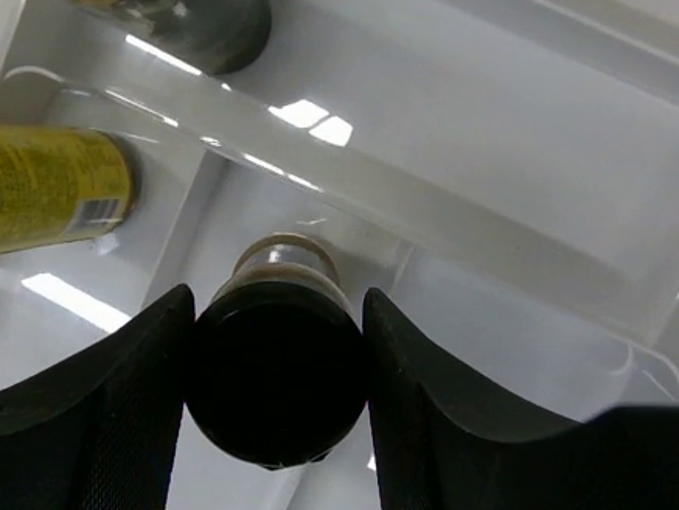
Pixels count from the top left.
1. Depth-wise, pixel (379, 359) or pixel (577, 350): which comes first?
Pixel (379, 359).
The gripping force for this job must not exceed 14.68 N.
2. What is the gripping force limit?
The gripping force limit is 14.68 N.
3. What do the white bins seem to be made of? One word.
Plastic
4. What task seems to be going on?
Gripping an item in a bin
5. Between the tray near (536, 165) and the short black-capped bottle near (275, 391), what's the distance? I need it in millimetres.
155 millimetres.
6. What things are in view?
Gripper fingers, a dark round-ended object, a yellow container, a glassy container, white bins
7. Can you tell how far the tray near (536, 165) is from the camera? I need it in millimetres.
237 millimetres.
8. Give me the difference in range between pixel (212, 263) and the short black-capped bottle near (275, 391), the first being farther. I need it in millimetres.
125 millimetres.
